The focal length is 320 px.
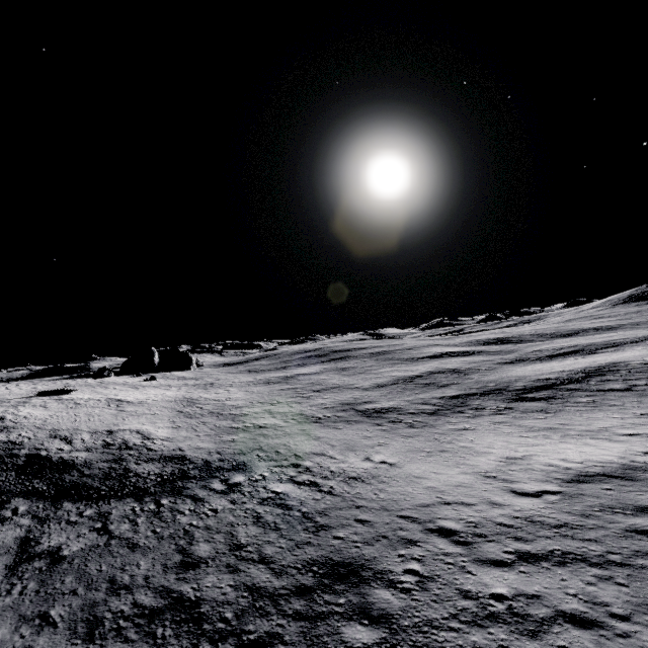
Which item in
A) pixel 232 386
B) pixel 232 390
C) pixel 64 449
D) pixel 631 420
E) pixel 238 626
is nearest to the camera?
pixel 238 626

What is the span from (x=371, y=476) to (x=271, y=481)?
599 centimetres

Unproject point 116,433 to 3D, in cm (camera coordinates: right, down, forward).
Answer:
(-1940, 1029, 3036)

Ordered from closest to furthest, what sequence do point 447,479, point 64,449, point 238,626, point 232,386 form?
point 238,626
point 447,479
point 64,449
point 232,386

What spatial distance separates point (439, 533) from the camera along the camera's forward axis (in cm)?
1279

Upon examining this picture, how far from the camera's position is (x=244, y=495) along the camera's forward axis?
1828cm

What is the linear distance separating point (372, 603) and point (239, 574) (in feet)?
17.3

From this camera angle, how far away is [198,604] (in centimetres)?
1117

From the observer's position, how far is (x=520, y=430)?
73.8 ft

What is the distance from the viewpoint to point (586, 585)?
30.8 ft

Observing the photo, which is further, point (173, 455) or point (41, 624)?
point (173, 455)

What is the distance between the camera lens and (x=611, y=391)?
26500 mm

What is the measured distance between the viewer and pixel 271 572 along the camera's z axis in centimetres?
1215

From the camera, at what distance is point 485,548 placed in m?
11.5

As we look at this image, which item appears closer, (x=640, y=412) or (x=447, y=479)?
(x=447, y=479)

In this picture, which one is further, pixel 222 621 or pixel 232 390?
pixel 232 390

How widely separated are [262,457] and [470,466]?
13.9m

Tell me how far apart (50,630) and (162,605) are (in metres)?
3.71

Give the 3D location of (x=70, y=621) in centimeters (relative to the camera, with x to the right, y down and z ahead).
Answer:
(-886, 1038, 1131)

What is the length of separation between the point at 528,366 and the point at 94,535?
4949 centimetres

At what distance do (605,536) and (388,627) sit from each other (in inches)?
326

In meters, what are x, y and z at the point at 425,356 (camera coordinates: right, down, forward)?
(21.61, 6.99, 68.81)

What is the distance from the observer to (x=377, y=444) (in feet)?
77.2
